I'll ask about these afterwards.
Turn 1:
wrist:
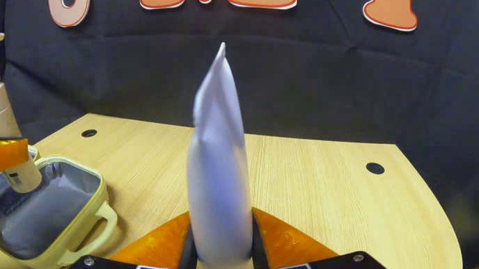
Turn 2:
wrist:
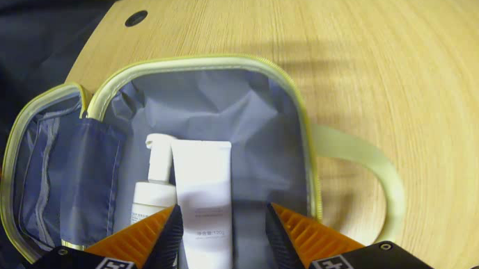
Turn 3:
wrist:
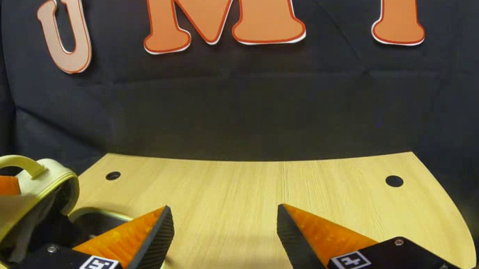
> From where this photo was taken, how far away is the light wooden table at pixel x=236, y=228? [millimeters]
about 463 mm
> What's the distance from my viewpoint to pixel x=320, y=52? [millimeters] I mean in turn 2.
about 266 mm
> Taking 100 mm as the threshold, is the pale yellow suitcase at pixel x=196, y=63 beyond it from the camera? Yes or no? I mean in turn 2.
yes
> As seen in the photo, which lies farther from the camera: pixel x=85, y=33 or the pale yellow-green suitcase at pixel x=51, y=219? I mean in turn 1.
pixel x=85, y=33
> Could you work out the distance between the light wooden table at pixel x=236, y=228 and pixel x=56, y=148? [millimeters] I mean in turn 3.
about 731 mm
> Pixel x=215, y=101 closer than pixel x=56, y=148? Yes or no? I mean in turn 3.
yes
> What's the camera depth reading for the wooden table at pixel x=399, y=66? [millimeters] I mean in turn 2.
about 237 mm
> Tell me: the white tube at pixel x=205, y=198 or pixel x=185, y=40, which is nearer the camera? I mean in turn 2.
the white tube at pixel x=205, y=198
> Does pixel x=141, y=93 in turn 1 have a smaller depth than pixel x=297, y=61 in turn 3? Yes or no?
no
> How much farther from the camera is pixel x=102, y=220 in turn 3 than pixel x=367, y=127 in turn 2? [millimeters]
191 mm
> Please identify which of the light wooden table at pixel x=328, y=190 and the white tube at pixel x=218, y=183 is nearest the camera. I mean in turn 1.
the white tube
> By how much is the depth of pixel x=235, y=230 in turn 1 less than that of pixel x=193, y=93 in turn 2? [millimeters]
110 mm
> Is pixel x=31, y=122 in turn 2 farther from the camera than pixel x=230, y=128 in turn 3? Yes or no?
no
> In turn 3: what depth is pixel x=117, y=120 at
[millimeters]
about 628 mm
